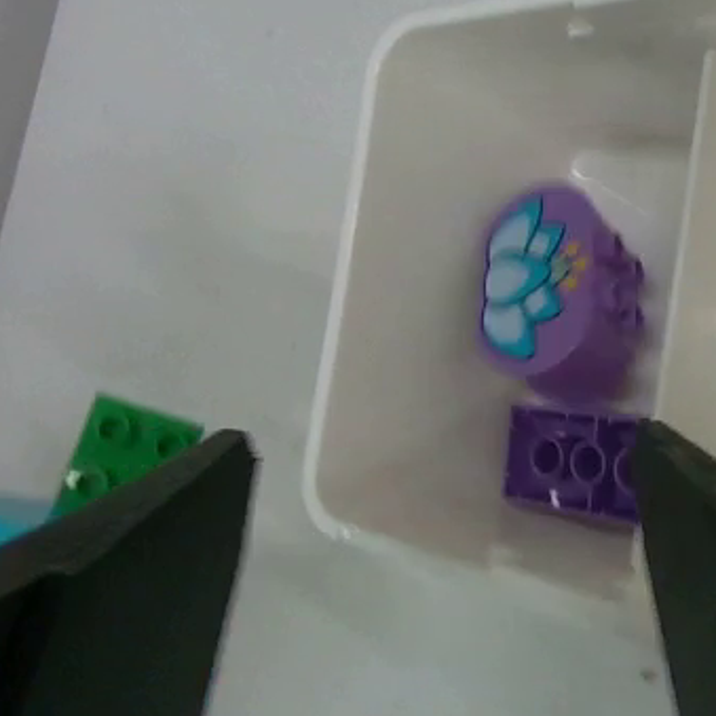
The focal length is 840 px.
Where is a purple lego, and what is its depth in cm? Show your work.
Location: (567, 465)
Opposite edges: (569, 514), (579, 413)
Apparent size = √((579 − 569)² + (514 − 413)²) = 101 px
Physical size ≈ 3.2 cm
Depth = focal length × physical size / apparent size = 840 × 3.2 / 101 = 26.6 cm
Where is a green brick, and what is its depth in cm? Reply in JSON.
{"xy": [125, 440], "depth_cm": 23.0}
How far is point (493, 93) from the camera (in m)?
0.25
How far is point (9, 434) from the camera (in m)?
0.54
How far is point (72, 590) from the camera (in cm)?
8.4
